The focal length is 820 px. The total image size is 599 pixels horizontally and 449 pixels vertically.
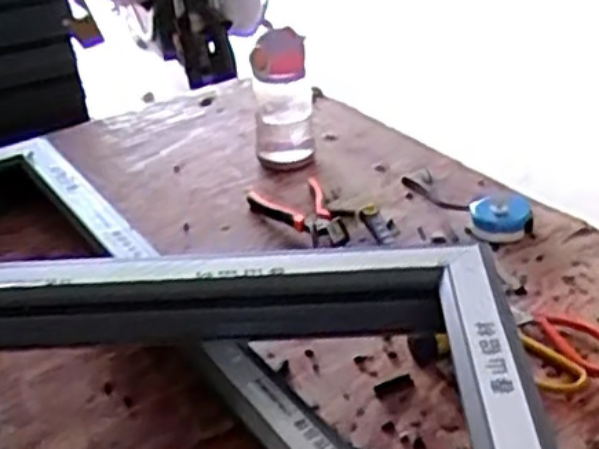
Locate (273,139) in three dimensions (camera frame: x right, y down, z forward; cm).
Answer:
(-3.6, -11.6, 113.3)

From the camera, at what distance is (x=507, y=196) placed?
97.9 cm

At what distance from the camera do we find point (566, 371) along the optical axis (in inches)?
29.35

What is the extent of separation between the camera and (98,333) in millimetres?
691

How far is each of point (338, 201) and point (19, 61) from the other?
879 mm

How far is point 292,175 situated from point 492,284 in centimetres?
53.8

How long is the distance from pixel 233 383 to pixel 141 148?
25.59 inches

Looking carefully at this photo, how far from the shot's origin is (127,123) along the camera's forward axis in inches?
49.68

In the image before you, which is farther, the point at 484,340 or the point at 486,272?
the point at 486,272

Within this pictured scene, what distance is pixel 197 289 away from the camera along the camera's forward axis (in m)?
0.65

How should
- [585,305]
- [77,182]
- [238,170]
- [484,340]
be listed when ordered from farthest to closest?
[238,170]
[77,182]
[585,305]
[484,340]

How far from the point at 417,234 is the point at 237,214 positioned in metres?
0.24

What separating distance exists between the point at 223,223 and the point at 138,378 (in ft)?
1.00

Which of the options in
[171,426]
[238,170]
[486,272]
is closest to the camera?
[486,272]

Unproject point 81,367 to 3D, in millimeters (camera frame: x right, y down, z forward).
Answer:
(-207, 136, 789)

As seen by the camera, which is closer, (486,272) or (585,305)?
(486,272)

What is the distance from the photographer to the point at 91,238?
0.88 m

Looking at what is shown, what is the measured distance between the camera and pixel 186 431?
716 millimetres

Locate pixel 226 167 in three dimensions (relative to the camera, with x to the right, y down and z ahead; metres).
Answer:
(-0.101, -0.079, 1.146)

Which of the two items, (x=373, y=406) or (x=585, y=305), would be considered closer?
(x=373, y=406)

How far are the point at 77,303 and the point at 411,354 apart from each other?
312 millimetres

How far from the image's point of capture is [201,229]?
3.343ft

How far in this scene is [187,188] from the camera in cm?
111.6
